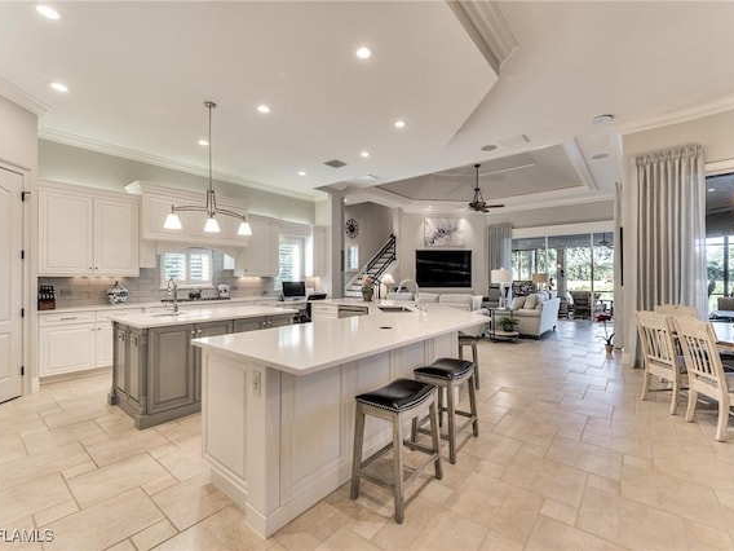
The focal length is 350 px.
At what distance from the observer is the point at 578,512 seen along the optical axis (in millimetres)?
1888

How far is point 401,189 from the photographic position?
364 inches

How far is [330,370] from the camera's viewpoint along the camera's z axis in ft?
7.00

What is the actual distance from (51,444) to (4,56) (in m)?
3.16

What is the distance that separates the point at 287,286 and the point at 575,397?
5.27m

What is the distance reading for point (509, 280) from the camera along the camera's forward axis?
28.7ft

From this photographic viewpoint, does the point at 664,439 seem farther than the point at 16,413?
No

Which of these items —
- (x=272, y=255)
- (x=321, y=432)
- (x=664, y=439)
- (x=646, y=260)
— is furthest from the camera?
(x=272, y=255)

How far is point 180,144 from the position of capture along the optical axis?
4.85 meters

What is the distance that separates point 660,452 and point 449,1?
3509 millimetres

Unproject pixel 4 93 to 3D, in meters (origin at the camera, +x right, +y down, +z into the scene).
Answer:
(-3.55, -1.78, 3.53)

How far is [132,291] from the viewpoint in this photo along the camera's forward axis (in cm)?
534

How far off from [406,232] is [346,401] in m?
8.80

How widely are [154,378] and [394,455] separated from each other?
2.39 metres

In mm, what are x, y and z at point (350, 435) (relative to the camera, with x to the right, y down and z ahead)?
(-101, 1043, 2278)

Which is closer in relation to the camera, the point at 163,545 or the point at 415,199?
the point at 163,545

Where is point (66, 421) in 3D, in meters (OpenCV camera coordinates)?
(-2.70, 1.31, 3.23)

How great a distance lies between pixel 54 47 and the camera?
2785 millimetres

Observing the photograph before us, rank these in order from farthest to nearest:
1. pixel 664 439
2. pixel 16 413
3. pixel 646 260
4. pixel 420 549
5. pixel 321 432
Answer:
pixel 646 260 > pixel 16 413 > pixel 664 439 > pixel 321 432 > pixel 420 549

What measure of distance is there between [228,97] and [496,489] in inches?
158

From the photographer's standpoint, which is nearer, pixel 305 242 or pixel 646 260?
pixel 646 260

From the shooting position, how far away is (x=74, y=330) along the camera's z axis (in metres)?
4.48

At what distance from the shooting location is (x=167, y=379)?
10.6ft
